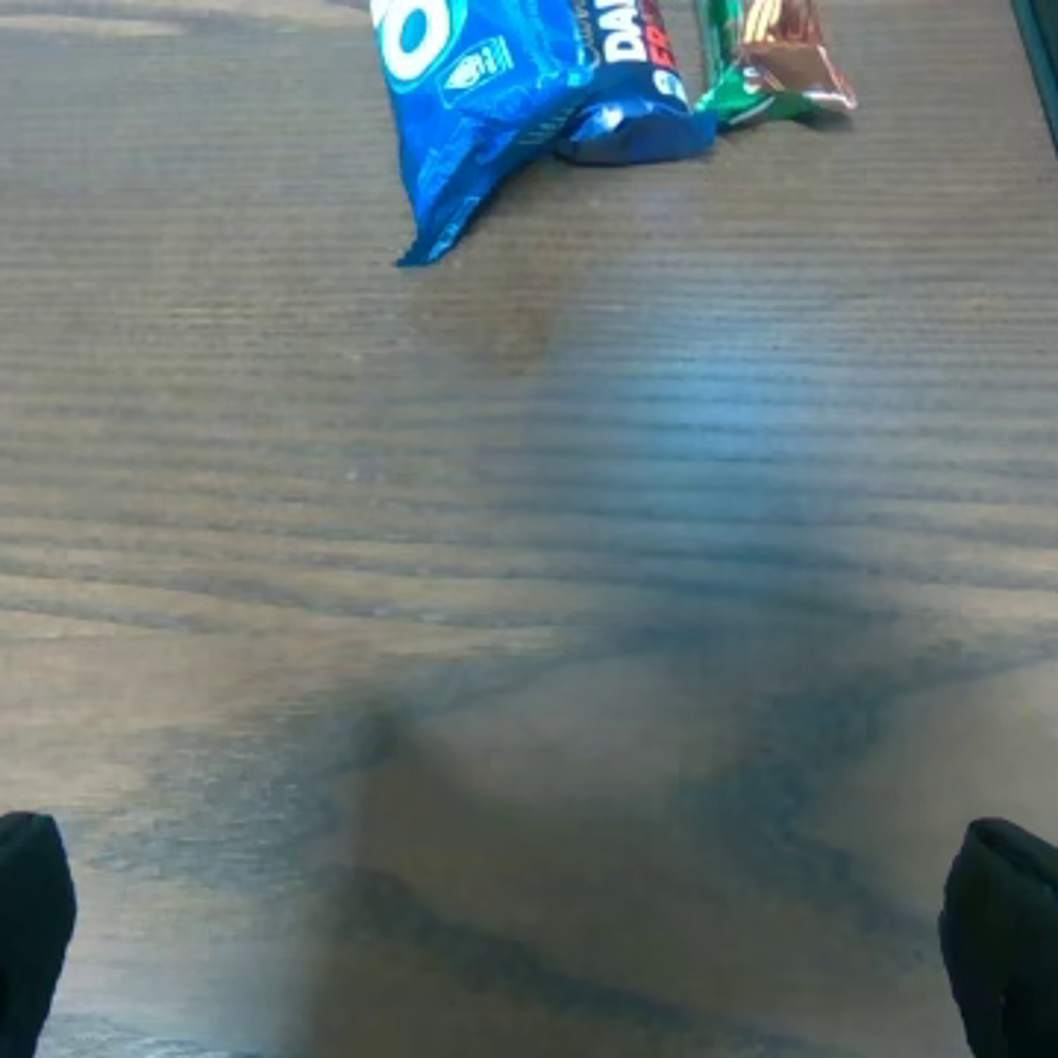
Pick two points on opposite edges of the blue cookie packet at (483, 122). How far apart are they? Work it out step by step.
Actual size ≈ 3.9 cm
Endpoints: (400, 132), (578, 111)
Apparent size = sqrt((578 - 400)^2 + (132 - 111)^2) = 179 px
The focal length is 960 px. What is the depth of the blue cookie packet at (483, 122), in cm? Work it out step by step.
Depth = focal length * actual size / apparent size = 960 * 3.9 / 179 = 20.9 cm
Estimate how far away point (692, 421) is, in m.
0.20
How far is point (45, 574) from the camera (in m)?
0.20
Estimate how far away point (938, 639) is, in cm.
18.1
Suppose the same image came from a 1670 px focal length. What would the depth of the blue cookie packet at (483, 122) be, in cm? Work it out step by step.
Depth = focal length * actual size / apparent size = 1670 * 3.9 / 179 = 36.4 cm
